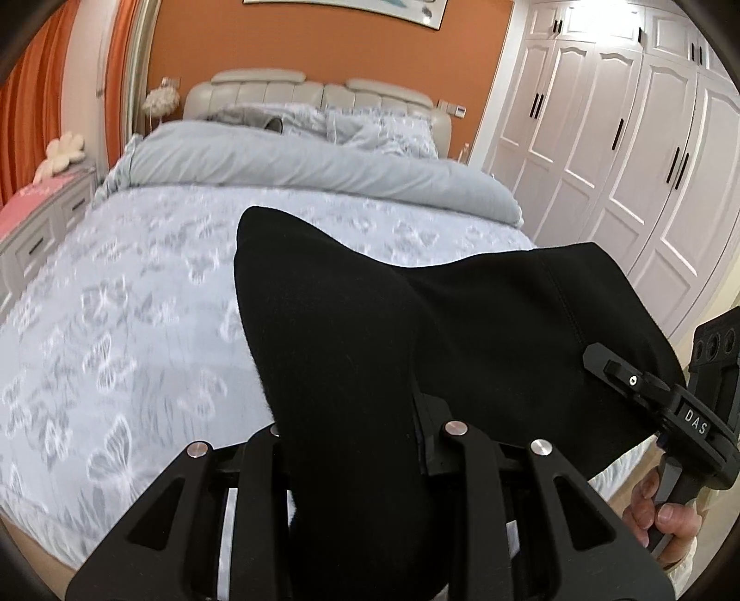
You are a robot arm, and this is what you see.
Which is at less depth: the black pants located at [463, 333] or the bed located at [139, 287]?
Answer:
the black pants
Say the depth of the point at [435, 188].
Answer:
~99.7 cm
In three-dimensional space, how far apart are the point at [449, 152] and the point at [425, 404]?
Answer:
~247.0 cm
How far into the scene is the point at [522, 221], counting from the camera?
Answer:
~110.2 cm
Is the point at [499, 279] nearer the camera than the point at [425, 404] is? Write 1 for yes and 0 for no.
Answer:
0
How far does the bed located at [139, 287] sit from the point at [478, 308]?
Answer:
~59.1 cm
Depth to the point at [449, 152], please.
Answer:
~209.9 cm
At what distance from the camera does the point at [478, 308] appear?
Answer:
~17.2 cm
